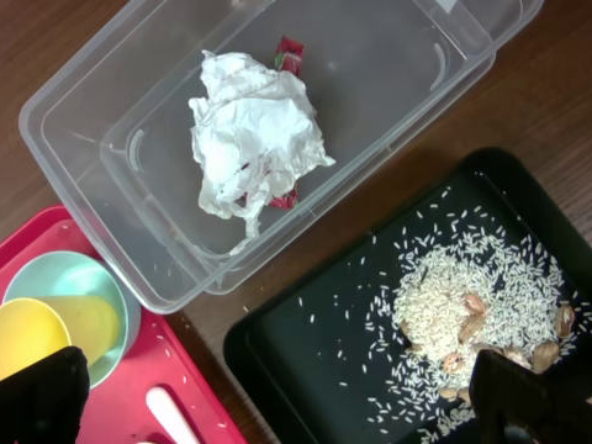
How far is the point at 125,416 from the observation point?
36.3cm

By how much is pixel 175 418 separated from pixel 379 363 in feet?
0.61

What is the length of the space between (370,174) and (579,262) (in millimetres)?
171

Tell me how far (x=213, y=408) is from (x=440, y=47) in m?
0.37

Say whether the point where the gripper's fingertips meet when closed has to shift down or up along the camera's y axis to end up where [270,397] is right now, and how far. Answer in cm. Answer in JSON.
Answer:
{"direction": "down", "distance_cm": 11.7}

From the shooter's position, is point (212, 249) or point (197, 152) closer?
point (197, 152)

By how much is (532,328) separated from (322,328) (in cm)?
16.8

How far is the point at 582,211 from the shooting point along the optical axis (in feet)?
1.08

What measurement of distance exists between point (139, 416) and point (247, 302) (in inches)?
5.78

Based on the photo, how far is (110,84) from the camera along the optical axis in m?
0.31

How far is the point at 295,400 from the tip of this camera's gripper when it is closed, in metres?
0.28

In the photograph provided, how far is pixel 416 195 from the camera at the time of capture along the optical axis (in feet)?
1.10

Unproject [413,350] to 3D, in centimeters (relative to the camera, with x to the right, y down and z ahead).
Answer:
(9.8, 10.7, 33.8)

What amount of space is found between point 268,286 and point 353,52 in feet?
0.72

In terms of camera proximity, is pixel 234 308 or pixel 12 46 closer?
pixel 234 308

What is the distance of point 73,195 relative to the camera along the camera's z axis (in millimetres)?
271

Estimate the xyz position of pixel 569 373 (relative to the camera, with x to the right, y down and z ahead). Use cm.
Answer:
(21.3, 11.8, 32.0)

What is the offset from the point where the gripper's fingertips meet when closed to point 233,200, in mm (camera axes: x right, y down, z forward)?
(-47, -52, 228)

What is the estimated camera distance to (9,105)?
1.284ft

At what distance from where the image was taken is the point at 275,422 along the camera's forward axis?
1.081ft

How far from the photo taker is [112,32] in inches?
10.60

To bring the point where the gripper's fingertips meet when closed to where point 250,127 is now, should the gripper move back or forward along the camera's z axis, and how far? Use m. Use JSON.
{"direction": "forward", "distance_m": 0.215}

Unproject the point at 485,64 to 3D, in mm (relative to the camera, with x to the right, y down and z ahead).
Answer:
(153, -128, 329)

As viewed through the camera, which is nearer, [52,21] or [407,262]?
[407,262]

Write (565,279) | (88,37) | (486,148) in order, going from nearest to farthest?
(486,148), (565,279), (88,37)

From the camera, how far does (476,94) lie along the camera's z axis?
0.34 metres

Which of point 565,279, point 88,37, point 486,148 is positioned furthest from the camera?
point 88,37
